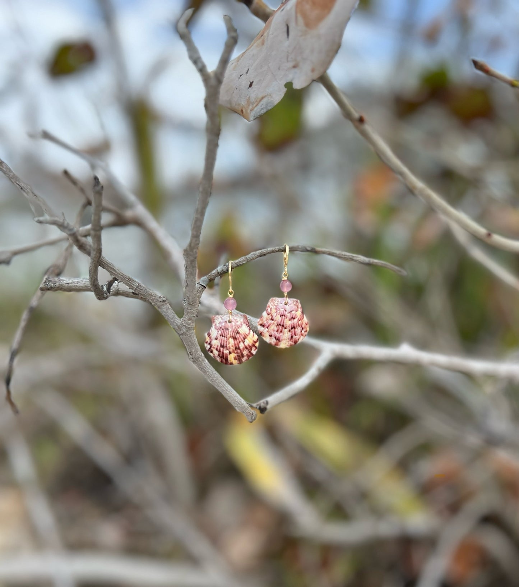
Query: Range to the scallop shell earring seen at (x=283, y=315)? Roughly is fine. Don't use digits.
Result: fourteen inches
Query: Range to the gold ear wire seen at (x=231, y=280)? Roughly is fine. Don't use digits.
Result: fifteen inches
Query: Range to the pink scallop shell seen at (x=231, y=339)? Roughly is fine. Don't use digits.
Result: fourteen inches
